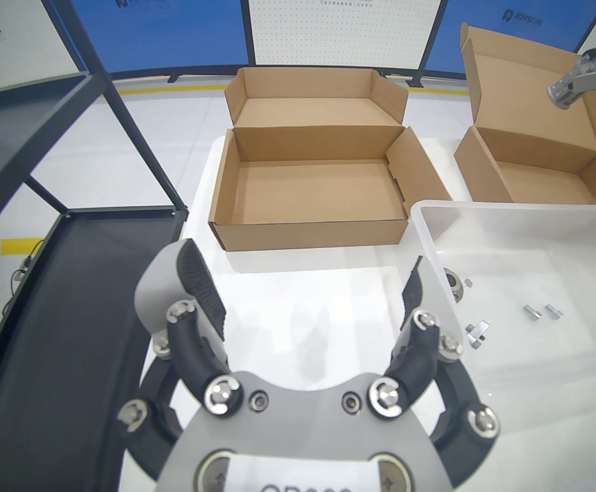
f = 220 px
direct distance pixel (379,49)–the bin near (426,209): 1.938 meters
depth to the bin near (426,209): 0.257 meters
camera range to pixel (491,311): 0.284 meters
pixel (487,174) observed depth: 0.352 meters
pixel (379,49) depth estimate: 1.526 meters
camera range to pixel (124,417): 0.066 meters
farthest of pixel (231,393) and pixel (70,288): pixel (70,288)
